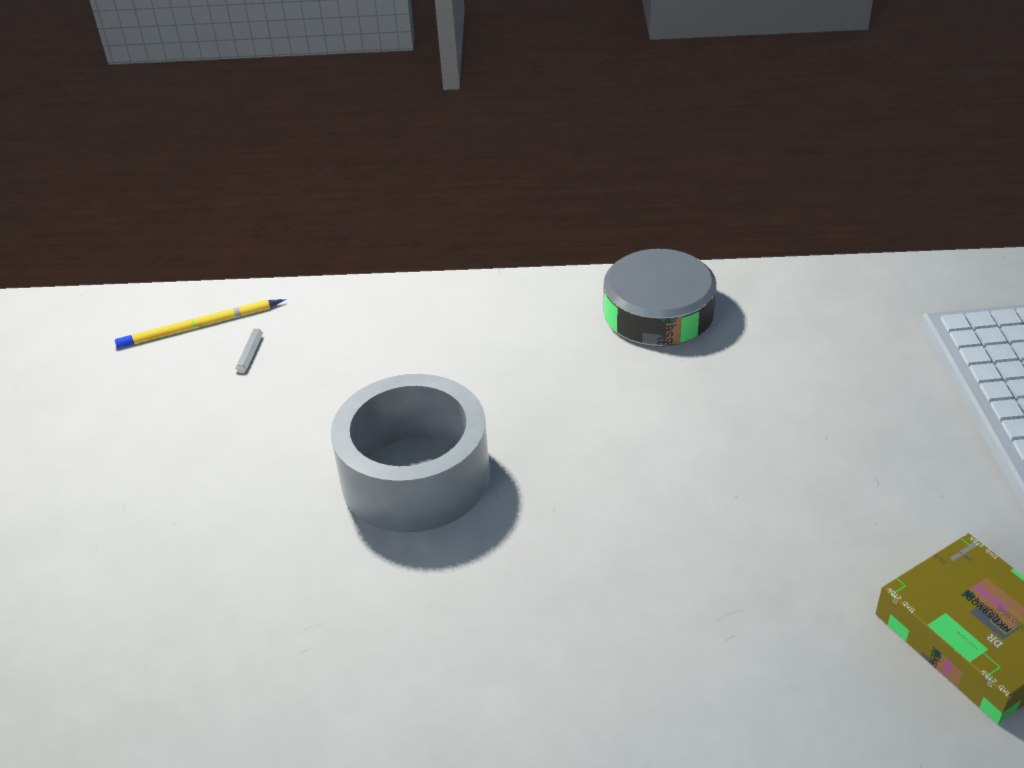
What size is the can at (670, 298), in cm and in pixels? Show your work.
Real span ≈ 8.3 cm
Edges: (603, 298), (715, 298)
Apparent span = 715 - 603 = 112 px
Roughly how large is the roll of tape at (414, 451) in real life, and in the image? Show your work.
Real span ≈ 9.6 cm
Edges: (336, 465), (486, 440)
Apparent span = sqrt((486 - 336)^2 + (465 - 440)^2) = 152 px
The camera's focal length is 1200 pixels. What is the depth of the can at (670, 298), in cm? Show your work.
Distance = focal length * real span / apparent span = 1200 * 8.3 / 112 = 88.9 cm
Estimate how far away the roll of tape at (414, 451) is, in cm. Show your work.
Distance = focal length * real span / apparent span = 1200 * 9.6 / 152 = 75.8 cm
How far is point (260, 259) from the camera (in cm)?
232.5
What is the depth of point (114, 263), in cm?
233.9
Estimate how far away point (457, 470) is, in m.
0.752
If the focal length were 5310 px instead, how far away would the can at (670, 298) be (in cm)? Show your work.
Distance = focal length * real span / apparent span = 5310 * 8.3 / 112 = 393.5 cm
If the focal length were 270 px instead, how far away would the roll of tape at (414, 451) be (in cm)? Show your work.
Distance = focal length * real span / apparent span = 270 * 9.6 / 152 = 17.1 cm
